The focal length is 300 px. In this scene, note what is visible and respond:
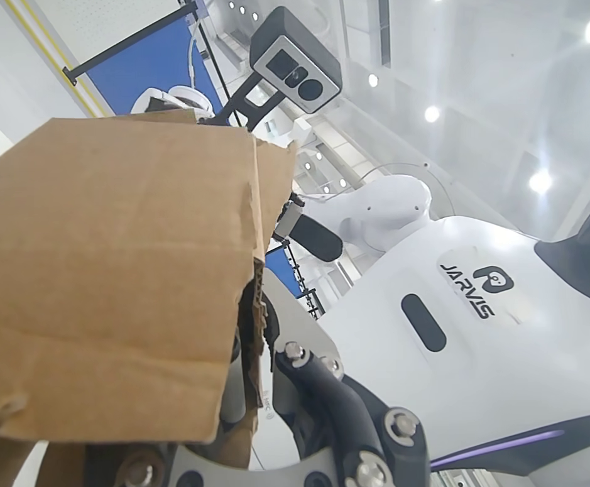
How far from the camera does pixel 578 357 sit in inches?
10.50

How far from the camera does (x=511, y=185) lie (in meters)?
4.350

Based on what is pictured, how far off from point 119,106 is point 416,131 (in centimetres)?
438.8

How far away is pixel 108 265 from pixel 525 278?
366mm

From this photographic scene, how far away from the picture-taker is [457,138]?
4708mm

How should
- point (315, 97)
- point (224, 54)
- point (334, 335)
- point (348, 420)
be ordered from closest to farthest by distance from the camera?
point (348, 420), point (315, 97), point (334, 335), point (224, 54)

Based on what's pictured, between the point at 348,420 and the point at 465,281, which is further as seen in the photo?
the point at 465,281

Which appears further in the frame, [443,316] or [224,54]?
[224,54]

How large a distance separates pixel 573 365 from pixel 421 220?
0.861 feet

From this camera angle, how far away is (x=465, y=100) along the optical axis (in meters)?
4.387

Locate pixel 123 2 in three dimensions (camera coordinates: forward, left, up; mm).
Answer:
(2127, 1242, 1777)

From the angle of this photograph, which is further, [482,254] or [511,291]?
[482,254]

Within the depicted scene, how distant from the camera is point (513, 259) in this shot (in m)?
0.332

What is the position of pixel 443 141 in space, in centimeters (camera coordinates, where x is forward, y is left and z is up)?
(489.0, -222.3, 151.8)

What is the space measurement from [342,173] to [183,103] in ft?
20.138

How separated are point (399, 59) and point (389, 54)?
0.763 ft

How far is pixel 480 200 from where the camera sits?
4769 mm

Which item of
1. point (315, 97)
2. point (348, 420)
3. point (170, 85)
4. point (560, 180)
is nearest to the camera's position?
point (348, 420)

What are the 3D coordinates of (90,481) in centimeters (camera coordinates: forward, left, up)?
(5.2, 4.3, -5.0)

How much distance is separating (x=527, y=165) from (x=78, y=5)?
497.2cm

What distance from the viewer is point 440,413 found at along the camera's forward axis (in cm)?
29.1

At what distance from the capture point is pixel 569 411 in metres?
0.252

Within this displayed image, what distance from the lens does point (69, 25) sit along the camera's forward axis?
2086mm
